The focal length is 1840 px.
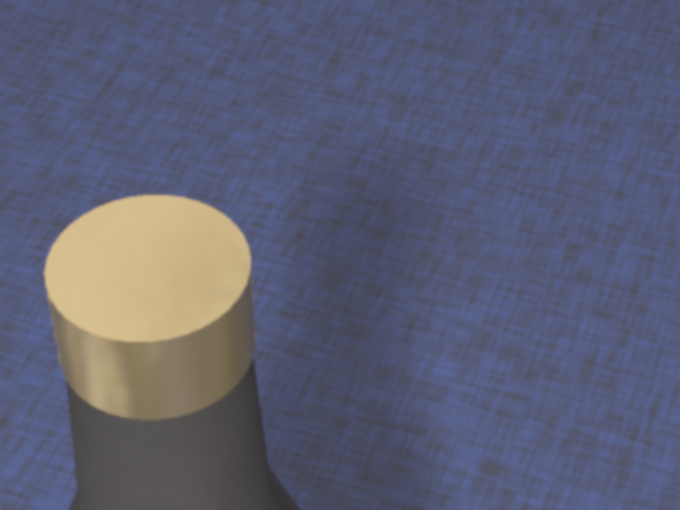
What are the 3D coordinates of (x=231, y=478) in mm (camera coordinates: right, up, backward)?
(-17, -35, -287)

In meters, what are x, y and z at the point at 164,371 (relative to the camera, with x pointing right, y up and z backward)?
(-0.025, -0.017, -0.263)

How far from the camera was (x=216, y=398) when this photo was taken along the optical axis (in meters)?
0.272

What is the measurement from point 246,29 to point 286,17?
0.016m

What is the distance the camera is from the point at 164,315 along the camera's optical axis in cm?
26.2

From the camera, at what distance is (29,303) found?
0.581m

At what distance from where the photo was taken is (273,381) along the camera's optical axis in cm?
55.8

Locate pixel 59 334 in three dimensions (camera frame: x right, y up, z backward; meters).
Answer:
(-0.041, -0.011, -0.268)

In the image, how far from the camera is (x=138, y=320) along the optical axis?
26.1cm

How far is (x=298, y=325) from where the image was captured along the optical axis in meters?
0.574

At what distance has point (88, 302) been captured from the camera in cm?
26.4

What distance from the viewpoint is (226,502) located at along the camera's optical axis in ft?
0.951

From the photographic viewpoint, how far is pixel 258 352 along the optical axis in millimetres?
566
